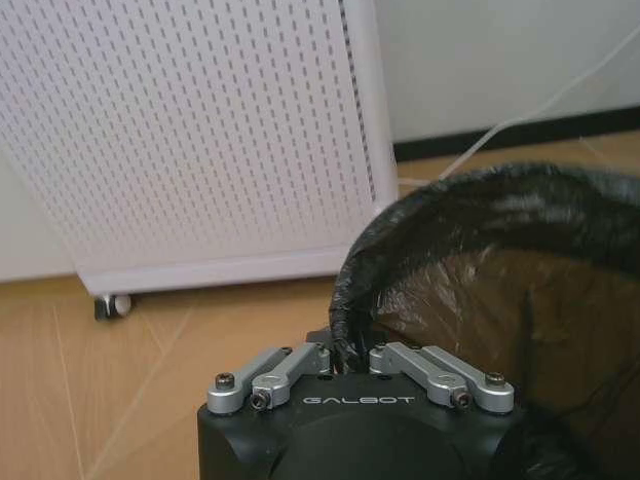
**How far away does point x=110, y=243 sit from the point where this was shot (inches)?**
That's 25.5 in.

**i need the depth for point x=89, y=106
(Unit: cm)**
I'd say 52.6 cm.

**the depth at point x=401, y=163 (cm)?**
Looks like 105.2 cm.

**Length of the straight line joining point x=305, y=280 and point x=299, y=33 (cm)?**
Approximately 41.1 cm.

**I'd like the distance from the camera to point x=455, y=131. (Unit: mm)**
Roughly 1004 mm.

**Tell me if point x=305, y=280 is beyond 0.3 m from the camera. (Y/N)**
Y

